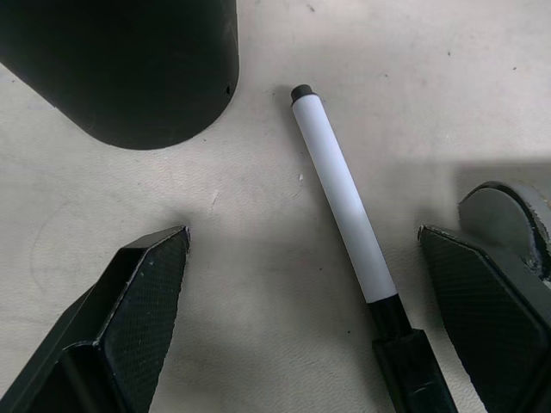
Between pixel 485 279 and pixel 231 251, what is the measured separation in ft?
0.22

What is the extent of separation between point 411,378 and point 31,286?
0.11 m

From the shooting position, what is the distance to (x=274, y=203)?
109mm

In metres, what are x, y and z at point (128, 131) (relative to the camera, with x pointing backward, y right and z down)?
(-0.104, -0.045, -0.024)

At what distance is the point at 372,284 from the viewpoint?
0.09 meters

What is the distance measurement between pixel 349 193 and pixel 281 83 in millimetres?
52

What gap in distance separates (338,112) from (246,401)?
97mm

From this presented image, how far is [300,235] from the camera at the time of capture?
4.16 inches

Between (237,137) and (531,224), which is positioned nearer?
(531,224)

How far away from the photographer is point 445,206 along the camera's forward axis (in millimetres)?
110

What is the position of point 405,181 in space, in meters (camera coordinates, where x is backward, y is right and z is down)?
(-0.112, 0.043, -0.009)

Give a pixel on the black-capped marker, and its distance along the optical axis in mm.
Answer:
[345, 201], 101 mm

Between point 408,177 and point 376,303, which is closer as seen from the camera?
point 376,303

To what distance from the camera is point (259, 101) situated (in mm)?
123

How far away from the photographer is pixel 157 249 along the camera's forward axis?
7.8 centimetres

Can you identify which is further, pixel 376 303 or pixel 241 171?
pixel 241 171

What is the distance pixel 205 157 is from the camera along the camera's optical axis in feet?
0.38

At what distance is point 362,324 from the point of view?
0.10 metres
